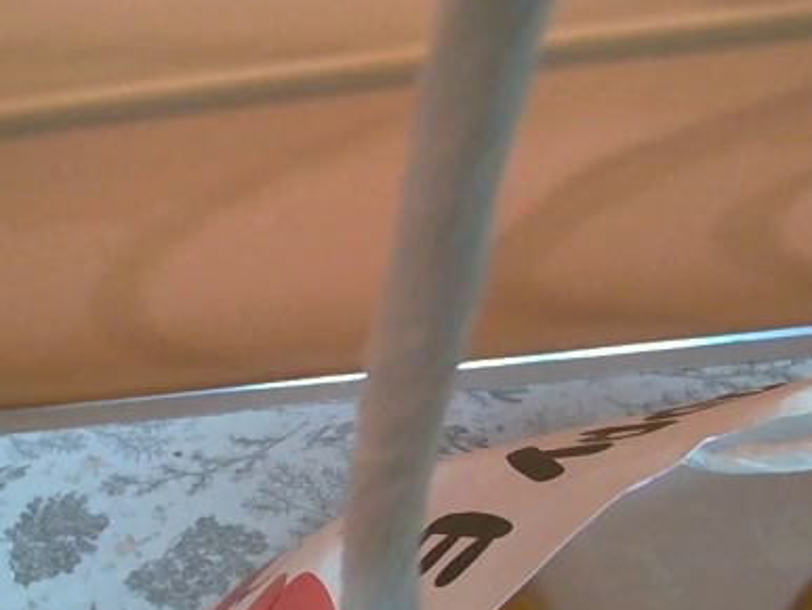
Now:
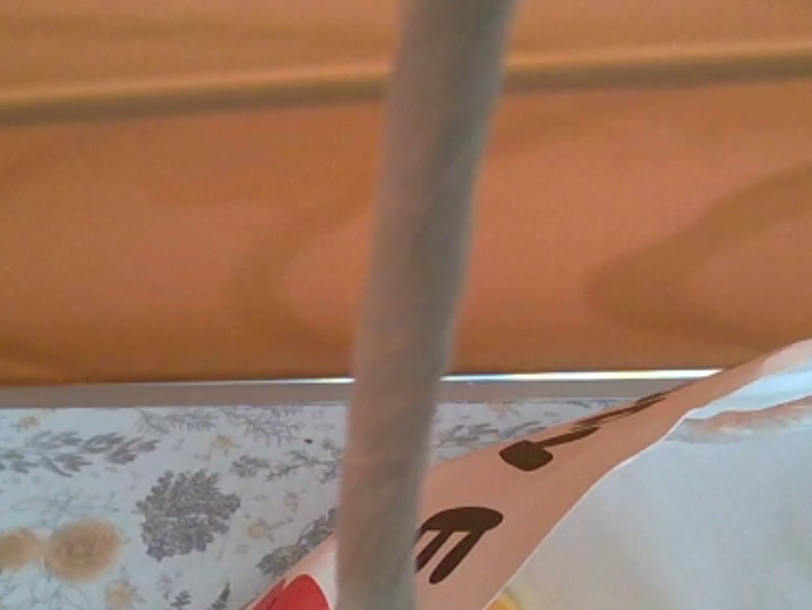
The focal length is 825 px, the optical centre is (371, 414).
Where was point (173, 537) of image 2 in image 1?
[40, 561]
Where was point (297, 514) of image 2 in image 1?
[165, 527]
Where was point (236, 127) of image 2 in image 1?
[69, 147]
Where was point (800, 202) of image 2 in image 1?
[635, 181]
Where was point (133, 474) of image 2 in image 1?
[2, 502]
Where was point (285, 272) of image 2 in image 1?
[142, 287]
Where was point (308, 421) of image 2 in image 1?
[178, 434]
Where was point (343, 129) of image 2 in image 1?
[177, 141]
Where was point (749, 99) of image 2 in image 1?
[569, 85]
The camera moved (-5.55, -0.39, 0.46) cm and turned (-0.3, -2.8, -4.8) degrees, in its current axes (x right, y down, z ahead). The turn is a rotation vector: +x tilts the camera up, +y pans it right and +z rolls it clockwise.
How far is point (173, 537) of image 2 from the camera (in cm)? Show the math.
Match in image 1: (40, 561)
Lens distortion: small
Without the rotation = (40, 561) rotated by (0.3, 2.8, 4.8) degrees = (75, 528)
Disparity in x = 75 - 173 = -98 px
Pixels from centre = 75 - 371 = -296 px
Depth = (focal length * move right - pixels from centre * move ahead) / disparity = (825 * (-5.55) - (-296) * 0.46) / (-98) = (-4578.75 - (-136.16)) / (-98) = -4442.59 / (-98) = 45.3 cm
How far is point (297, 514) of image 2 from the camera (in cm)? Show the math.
Match in image 1: (165, 527)
Lens distortion: small
Without the rotation = (165, 527) rotated by (0.3, 2.8, 4.8) degrees = (199, 506)
Disparity in x = 199 - 297 = -98 px
Pixels from centre = 199 - 371 = -172 px
Depth = (focal length * move right - pixels from centre * move ahead) / disparity = (825 * (-5.55) - (-172) * 0.46) / (-98) = (-4578.75 - (-79.12)) / (-98) = -4499.63 / (-98) = 45.9 cm
